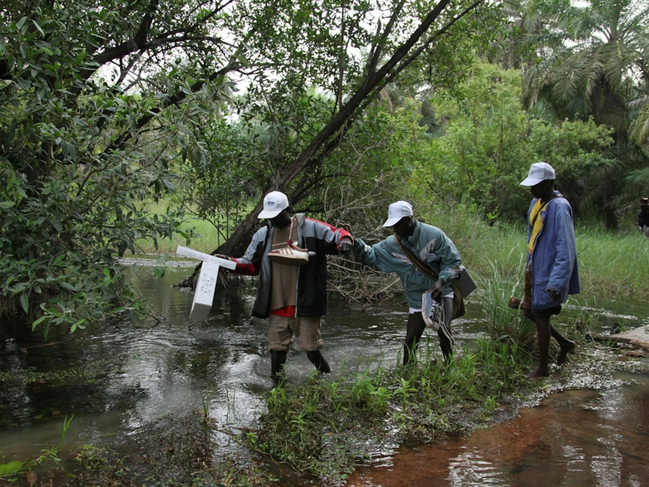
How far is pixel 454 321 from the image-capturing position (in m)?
8.89

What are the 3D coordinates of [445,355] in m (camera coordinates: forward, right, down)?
(5.52, 1.07, 0.99)

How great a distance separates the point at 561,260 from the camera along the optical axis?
16.8ft

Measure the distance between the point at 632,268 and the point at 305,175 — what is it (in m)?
6.59

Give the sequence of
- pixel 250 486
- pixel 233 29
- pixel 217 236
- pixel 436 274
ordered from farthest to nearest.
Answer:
pixel 217 236 → pixel 233 29 → pixel 436 274 → pixel 250 486

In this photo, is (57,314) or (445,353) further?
(445,353)

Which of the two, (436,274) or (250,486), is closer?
(250,486)

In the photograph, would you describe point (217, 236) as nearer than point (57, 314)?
No

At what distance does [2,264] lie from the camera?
15.4 feet

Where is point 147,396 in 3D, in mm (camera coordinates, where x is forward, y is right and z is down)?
(5245, -1483, 1281)

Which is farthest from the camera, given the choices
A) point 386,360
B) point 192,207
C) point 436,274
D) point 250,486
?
point 192,207

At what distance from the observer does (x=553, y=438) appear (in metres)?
4.23

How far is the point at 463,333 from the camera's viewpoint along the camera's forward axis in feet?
26.1

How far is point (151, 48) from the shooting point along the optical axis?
954 centimetres

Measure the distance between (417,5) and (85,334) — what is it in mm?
6895

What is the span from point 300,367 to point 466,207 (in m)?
9.94

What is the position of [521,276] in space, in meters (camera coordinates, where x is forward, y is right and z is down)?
(7.05, 2.22, 0.37)

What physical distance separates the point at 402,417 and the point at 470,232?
8963 millimetres

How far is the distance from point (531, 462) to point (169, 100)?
23.4 ft

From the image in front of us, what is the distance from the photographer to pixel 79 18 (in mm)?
5865

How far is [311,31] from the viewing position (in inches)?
374

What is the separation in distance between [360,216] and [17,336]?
537 centimetres

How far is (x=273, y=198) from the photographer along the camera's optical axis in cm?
503
